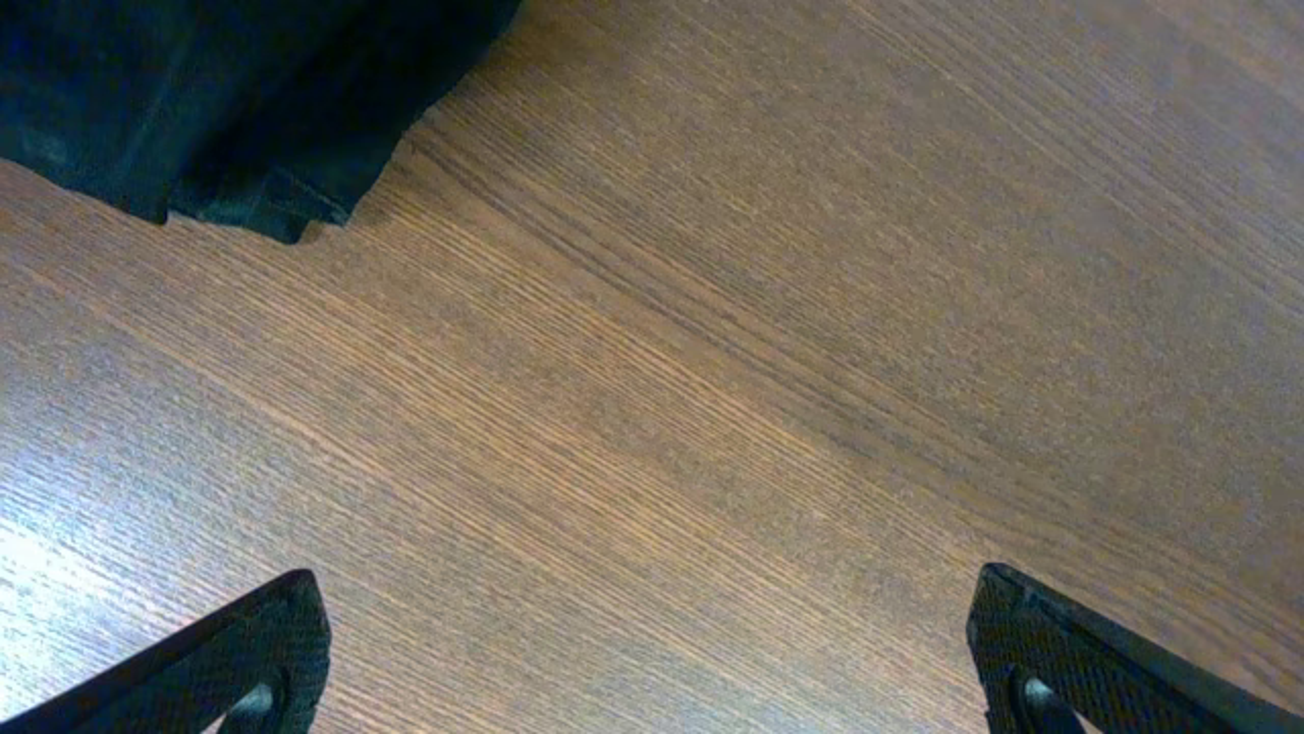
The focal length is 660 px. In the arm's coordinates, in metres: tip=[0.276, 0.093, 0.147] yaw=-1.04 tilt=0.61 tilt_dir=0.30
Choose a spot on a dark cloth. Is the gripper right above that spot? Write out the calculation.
Dark cloth: pixel (219, 111)
Where the gripper would land: (584, 513)
Gap right in the picture ~ -0.104 m
Gap up in the picture ~ 0.111 m
Picture right, in the arm's axes = (cos(yaw), sin(yaw)) = (cos(-1.04), sin(-1.04)) = (0.506, -0.862)
Picture up, in the arm's axes = (-sin(yaw), cos(yaw)) = (0.862, 0.506)
Move = gap right * picture right + gap up * picture up = -0.104 * (0.506, -0.862) + 0.111 * (0.862, 0.506) = (0.043, 0.146) m
Target = tip + move = (0.276, 0.093) + (0.043, 0.146) = (0.319, 0.239) m
Distance to move = sqrt(0.043**2 + 0.146**2) = 0.152 m
Lined up (within 0.02 m)? 0.152 >= 0.02, so no
